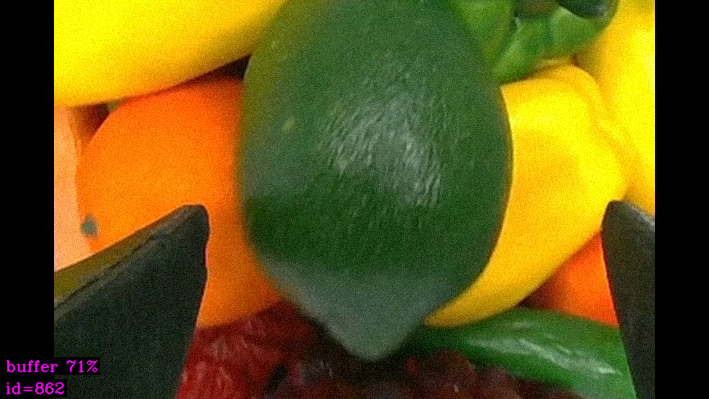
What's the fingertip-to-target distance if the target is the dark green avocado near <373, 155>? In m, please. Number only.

0.019

